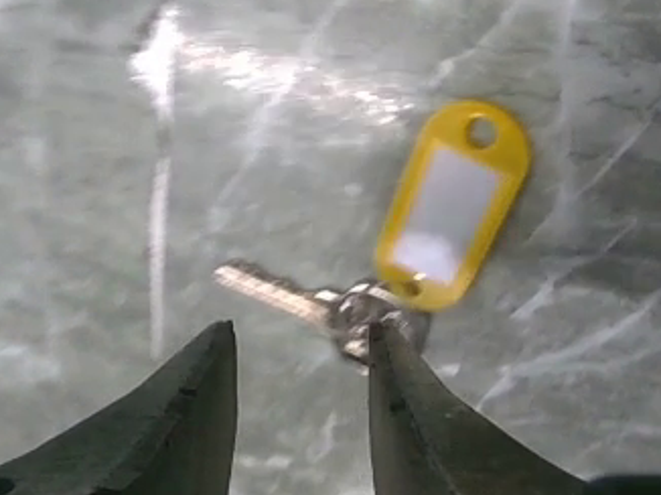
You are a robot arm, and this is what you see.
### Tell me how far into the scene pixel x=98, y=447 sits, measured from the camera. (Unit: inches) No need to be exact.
About 3 inches

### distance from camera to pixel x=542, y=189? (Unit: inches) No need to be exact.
About 6 inches

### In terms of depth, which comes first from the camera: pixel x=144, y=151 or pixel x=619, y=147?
Pixel x=619, y=147

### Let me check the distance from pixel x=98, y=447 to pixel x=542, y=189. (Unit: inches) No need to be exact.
About 4 inches

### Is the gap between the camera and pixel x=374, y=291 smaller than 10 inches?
Yes

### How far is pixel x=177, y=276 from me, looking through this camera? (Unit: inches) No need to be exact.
About 8 inches

